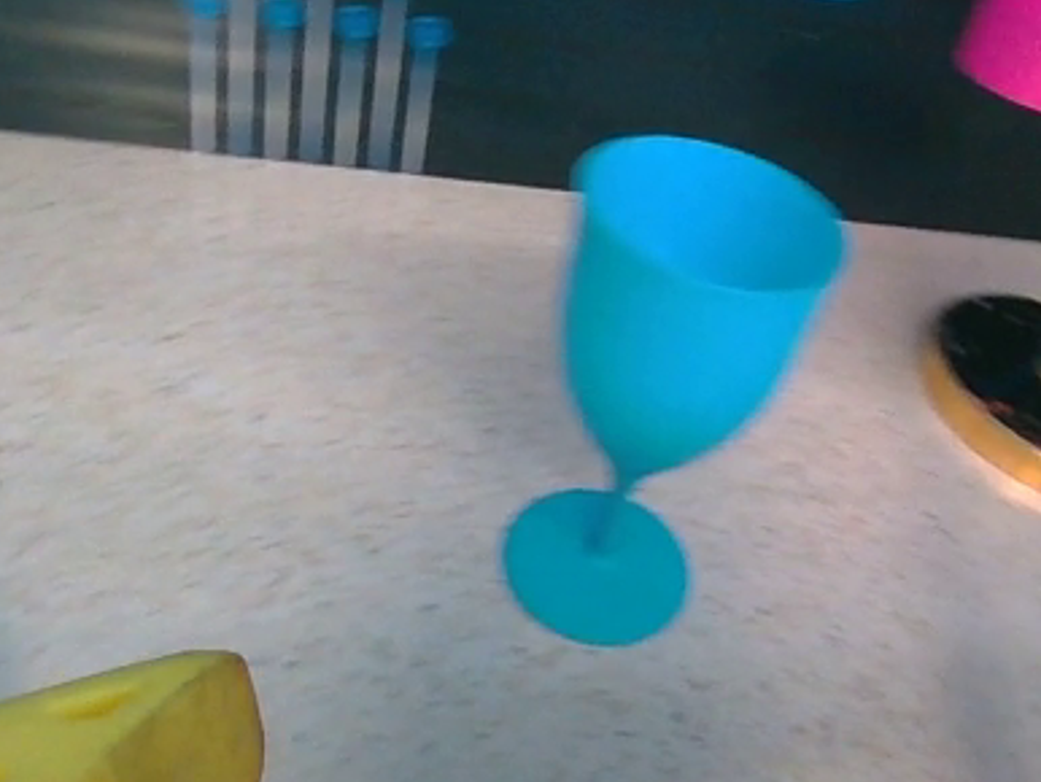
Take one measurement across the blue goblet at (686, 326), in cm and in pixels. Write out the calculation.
Real size ≈ 18.4 cm
Edges: (626, 642), (721, 147)
Size in the image = sqrt((721 - 626)^2 + (642 - 147)^2) = 504 px
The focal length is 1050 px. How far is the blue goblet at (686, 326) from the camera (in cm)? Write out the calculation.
Depth = focal length * real size / size in the image = 1050 * 18.4 / 504 = 38.3 cm
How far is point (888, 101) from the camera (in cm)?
64.2
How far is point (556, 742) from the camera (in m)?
0.349
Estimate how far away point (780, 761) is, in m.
0.363
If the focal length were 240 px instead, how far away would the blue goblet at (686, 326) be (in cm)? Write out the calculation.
Depth = focal length * real size / size in the image = 240 * 18.4 / 504 = 8.8 cm
